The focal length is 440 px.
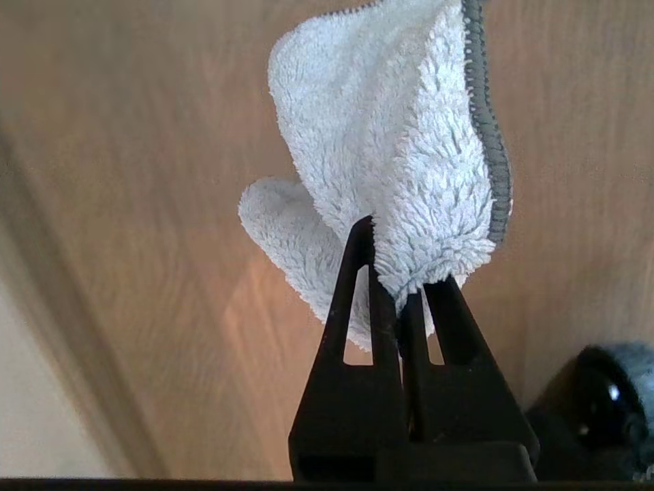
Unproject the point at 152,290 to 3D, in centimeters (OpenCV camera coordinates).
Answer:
(-18.2, 4.7, 47.4)

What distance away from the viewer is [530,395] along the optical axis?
1.927 ft

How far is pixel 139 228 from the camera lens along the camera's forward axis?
443 millimetres

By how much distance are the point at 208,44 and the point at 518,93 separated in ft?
0.933

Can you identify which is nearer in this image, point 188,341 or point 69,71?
point 69,71

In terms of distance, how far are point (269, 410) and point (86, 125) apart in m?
0.381

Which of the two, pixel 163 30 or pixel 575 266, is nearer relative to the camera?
pixel 163 30

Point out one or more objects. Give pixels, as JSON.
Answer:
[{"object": "cloth", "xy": [391, 156]}]

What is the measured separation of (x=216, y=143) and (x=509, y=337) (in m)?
0.411

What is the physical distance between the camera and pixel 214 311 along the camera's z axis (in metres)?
0.492

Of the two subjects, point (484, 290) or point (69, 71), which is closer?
point (69, 71)

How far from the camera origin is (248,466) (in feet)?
1.990

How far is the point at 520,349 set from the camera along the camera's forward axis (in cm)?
55.1

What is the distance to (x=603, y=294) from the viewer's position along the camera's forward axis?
52.2 cm

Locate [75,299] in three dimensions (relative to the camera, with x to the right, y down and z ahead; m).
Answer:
(-0.256, 0.055, 0.463)

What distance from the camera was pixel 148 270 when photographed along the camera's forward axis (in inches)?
18.25

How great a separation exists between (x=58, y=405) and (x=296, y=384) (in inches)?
9.86

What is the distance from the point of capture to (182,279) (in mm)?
472
